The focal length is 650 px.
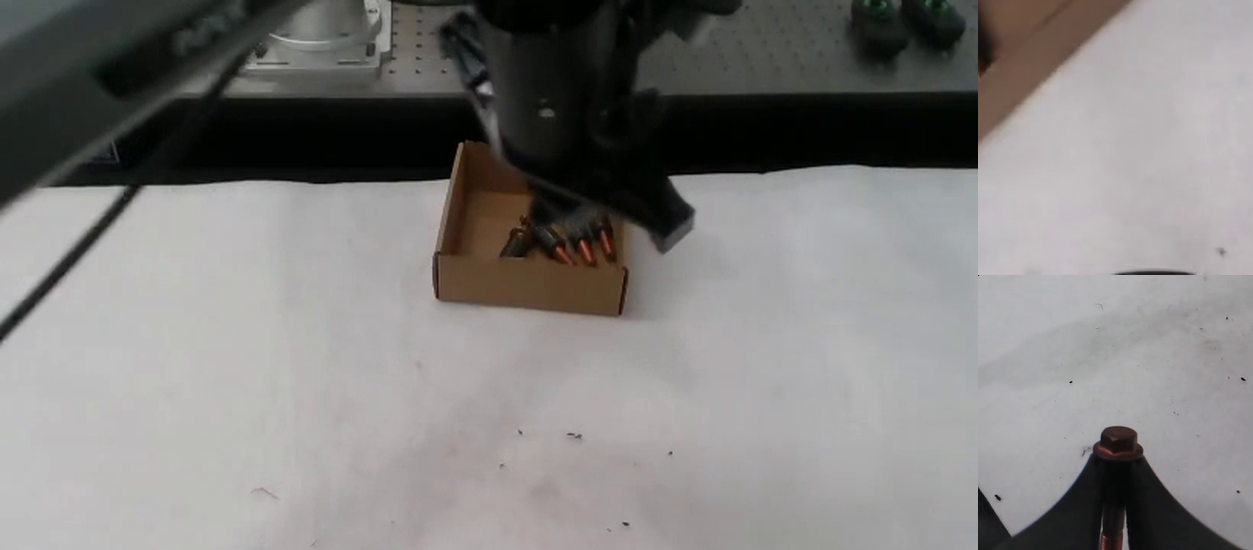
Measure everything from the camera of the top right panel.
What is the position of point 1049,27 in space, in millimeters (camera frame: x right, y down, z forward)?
(-31, -52, 315)

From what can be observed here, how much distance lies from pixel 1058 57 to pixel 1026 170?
0.062 meters

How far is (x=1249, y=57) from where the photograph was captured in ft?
1.065

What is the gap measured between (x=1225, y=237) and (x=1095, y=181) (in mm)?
73

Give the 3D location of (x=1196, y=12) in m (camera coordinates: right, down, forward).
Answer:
(0.041, -0.063, 0.332)

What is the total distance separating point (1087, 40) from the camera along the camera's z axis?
0.346 m

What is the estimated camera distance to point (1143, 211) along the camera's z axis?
0.335 m

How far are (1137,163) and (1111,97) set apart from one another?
37 mm

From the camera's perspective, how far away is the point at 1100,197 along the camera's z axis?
0.341 m

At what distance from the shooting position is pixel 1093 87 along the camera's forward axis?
344mm

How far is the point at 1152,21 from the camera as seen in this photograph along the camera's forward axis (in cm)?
33.8

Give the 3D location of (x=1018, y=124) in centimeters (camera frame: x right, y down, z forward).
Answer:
(-5.2, -0.7, 35.4)

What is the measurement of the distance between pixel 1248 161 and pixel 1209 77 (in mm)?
46

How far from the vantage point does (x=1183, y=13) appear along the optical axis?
33.4 cm

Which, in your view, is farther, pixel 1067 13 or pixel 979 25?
pixel 979 25

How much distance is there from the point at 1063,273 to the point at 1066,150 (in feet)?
0.210

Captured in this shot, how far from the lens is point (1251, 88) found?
1.062 feet

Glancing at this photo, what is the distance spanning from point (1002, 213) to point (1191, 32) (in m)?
0.138

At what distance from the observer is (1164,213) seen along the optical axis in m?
0.332
